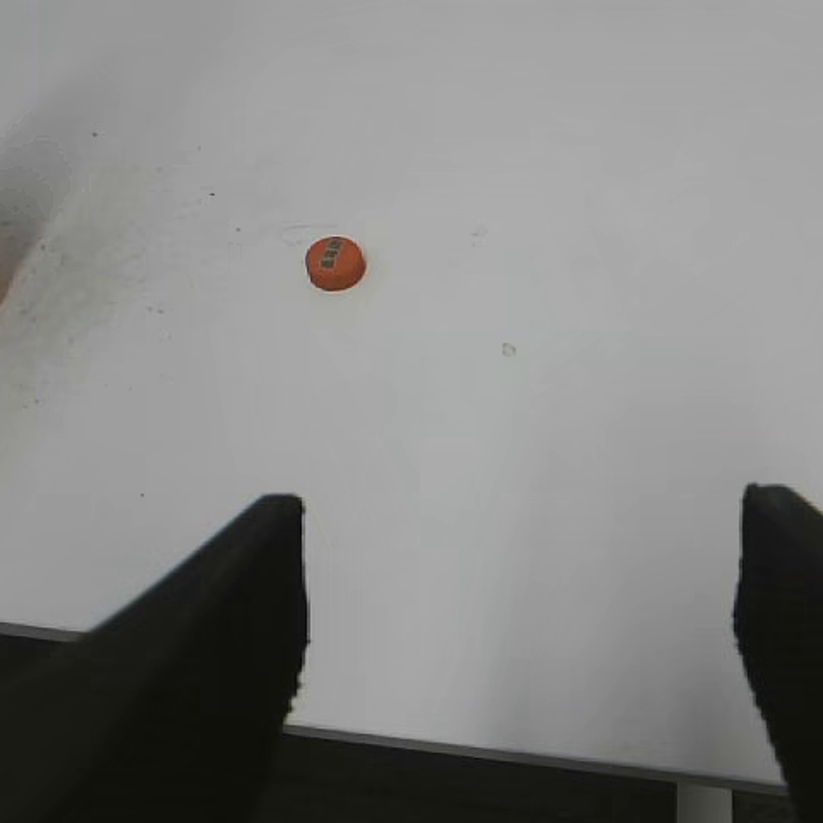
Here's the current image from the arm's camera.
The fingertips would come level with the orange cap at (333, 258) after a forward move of 12.6 inches.
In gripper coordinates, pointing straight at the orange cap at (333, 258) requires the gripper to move down.
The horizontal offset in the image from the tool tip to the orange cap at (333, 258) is 3.6 inches to the left.
